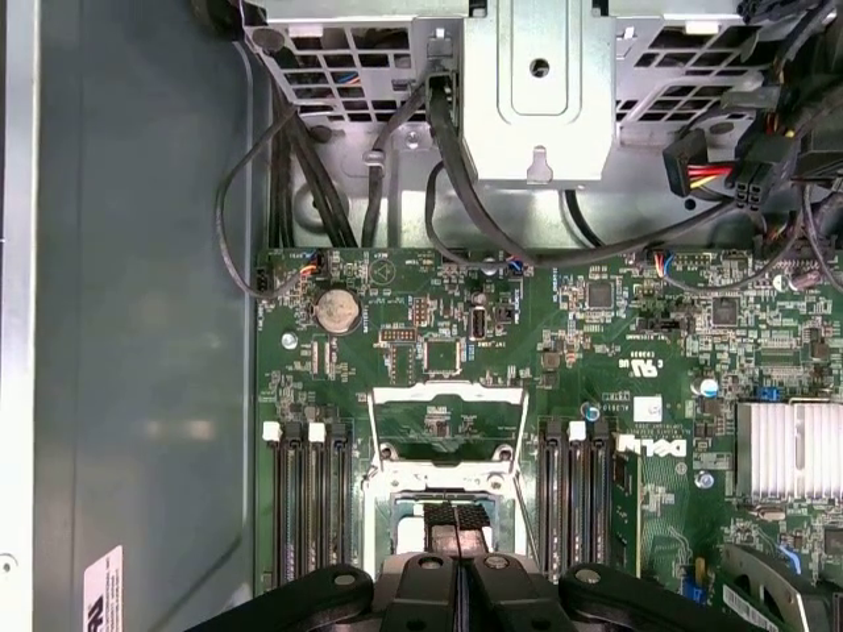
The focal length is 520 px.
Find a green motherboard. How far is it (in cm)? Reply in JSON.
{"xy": [603, 348], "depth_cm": 24.4}
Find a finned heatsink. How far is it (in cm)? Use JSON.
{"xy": [788, 441], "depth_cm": 23.1}
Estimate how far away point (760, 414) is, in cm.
23.3
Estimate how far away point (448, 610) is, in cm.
9.0
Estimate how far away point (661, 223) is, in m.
0.257
